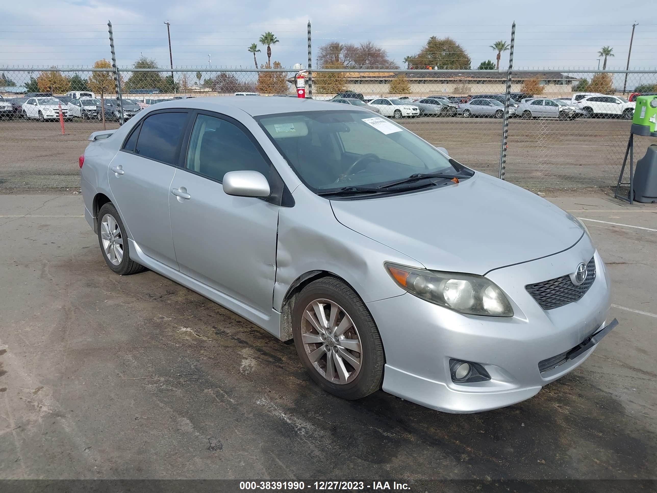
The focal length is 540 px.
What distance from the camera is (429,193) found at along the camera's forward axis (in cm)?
346

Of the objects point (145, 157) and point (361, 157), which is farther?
point (145, 157)

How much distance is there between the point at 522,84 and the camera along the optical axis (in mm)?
12055

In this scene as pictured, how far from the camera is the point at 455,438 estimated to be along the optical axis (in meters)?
2.86

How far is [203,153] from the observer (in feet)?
13.1

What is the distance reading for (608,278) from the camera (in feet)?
11.1

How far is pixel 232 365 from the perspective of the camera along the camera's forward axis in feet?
11.7

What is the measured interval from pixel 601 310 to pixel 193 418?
2367 mm

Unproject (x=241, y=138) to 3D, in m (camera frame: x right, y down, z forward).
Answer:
(-0.60, -0.74, 3.71)

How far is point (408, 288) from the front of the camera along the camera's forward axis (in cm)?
267

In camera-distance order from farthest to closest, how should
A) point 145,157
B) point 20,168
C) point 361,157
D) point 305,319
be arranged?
1. point 20,168
2. point 145,157
3. point 361,157
4. point 305,319

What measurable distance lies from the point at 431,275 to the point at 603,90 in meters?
13.2

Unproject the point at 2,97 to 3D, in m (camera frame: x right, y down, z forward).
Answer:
(-8.33, -3.80, 13.77)

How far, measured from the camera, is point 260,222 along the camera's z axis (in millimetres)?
3391

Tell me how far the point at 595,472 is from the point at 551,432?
33 centimetres

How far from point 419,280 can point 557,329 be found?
74cm

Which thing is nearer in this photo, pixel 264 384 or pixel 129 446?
pixel 129 446

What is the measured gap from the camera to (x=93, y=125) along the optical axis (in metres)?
25.9

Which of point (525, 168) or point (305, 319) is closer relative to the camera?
point (305, 319)

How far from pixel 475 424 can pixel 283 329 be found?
127 cm

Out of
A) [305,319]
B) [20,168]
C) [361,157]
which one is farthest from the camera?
[20,168]

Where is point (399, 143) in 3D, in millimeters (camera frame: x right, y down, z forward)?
(553, -808, 4215)

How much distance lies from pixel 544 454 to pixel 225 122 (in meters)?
2.90
